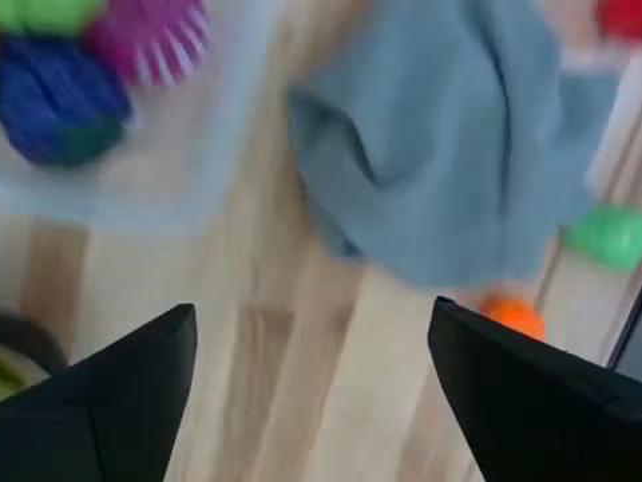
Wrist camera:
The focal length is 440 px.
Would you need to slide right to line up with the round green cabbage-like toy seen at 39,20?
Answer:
No
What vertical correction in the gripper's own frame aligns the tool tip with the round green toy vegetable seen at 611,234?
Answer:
In the end effector's frame, the vertical correction needed to align with the round green toy vegetable seen at 611,234 is 0.046 m down.
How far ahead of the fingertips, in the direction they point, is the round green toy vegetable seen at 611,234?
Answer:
The round green toy vegetable seen at 611,234 lies ahead of the gripper tips, along the gripper axis, by 0.207 m.
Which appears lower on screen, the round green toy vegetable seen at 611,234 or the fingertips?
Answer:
The fingertips are lower in the photo.
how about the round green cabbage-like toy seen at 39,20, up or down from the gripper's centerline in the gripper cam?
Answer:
In the wrist camera image, pointing straight at the round green cabbage-like toy seen at 39,20 requires the gripper to move up.
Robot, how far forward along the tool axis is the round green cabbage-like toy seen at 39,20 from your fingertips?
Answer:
For the fingertips to be even with the round green cabbage-like toy seen at 39,20, the arm must advance 0.064 m.
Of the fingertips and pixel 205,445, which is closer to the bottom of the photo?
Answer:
Pixel 205,445 is nearer the bottom of the photo than the fingertips.
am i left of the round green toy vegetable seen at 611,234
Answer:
Yes
